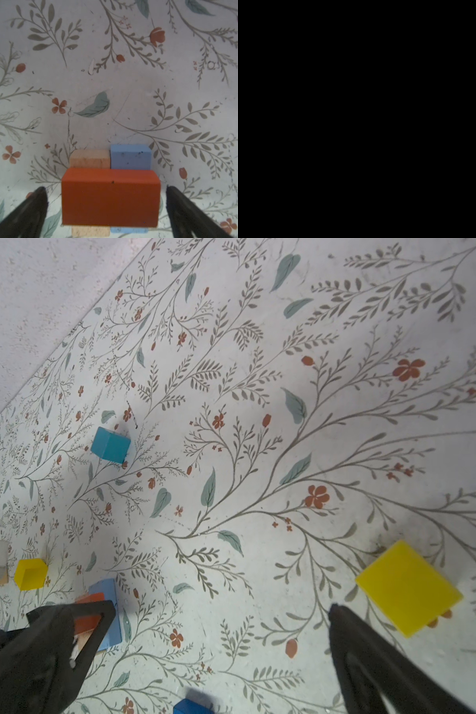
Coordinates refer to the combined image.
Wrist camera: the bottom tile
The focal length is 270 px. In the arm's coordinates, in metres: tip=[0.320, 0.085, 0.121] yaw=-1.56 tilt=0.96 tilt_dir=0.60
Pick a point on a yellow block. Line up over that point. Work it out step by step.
Yellow block: pixel (408, 592)
Spot straight below the gripper: (300, 587)
Gap right in the picture: about 0.059 m
Gap up in the picture: about 0.005 m
Picture right, in the arm's axes = (cos(yaw), sin(yaw)) = (cos(-1.56), sin(-1.56)) = (0.011, -1.000)
Picture up, in the arm's axes = (-sin(yaw), cos(yaw)) = (1.000, 0.011)
Move = gap right * picture right + gap up * picture up = 0.059 * (0.011, -1.000) + 0.005 * (1.000, 0.011) = (0.006, -0.059) m
New position = tip + move = (0.320, 0.085) + (0.006, -0.059) = (0.326, 0.026) m
Distance to move = sqrt(0.006^2 + (-0.059)^2) = 0.059 m
Lined up already (within 0.02 m)? 0.059 >= 0.02, so no
